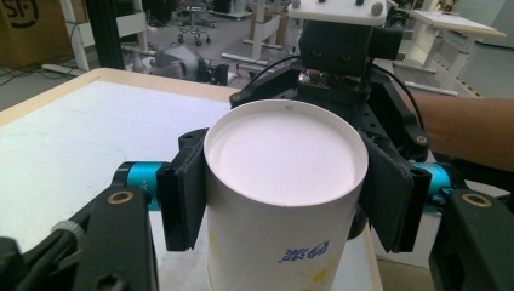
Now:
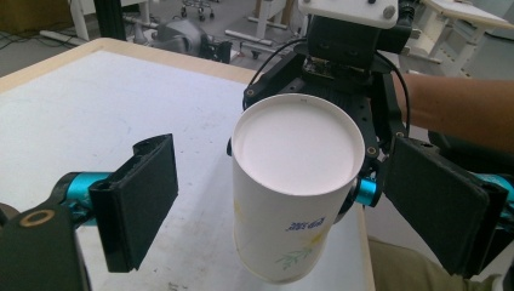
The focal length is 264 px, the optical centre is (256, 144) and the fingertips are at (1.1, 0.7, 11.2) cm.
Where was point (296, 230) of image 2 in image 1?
[292, 260]
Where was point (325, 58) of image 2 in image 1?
[319, 69]
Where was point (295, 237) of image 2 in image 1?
[291, 272]
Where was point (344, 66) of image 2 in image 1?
[340, 76]
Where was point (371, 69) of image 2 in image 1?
[369, 80]
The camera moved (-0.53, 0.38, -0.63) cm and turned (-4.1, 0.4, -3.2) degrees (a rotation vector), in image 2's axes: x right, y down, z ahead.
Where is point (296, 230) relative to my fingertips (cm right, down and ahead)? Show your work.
In image 1: (292, 260)
Lens distortion: small, but the point shifts too little to triangulate reliably
Depth by eye: about 11.5 cm
Right of the camera = (x - centre x) * depth / focal length = (296 - 256) * 11.5 / 264 = 1.7 cm
Down from the camera = (y - centre y) * depth / focal length = (230 - 144) * 11.5 / 264 = 3.7 cm
From the fingertips = (right, down, depth) - fingertips = (1.7, 3.7, 11.5) - (1.1, 0.7, 11.2) = (0.6, 3.0, 0.3) cm
Would the fingertips close on that exact spot? no
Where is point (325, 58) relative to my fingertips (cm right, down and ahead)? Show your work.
In image 1: (319, 69)
Lens distortion: small
With the camera's turn undone = (319, 69) rotated by (4.1, -0.4, 3.2) degrees = (323, 52)
Parallax in y = 52 - 58 = -6 px, too small to triangulate
Depth by eye: about 18.2 cm
Right of the camera = (x - centre x) * depth / focal length = (325 - 256) * 18.2 / 264 = 4.8 cm
Down from the camera = (y - centre y) * depth / focal length = (58 - 144) * 18.2 / 264 = -5.9 cm
From the fingertips = (right, down, depth) - fingertips = (4.8, -5.9, 18.2) - (1.1, 0.7, 11.2) = (3.7, -6.6, 7.0) cm
Would the fingertips close on that exact spot? no
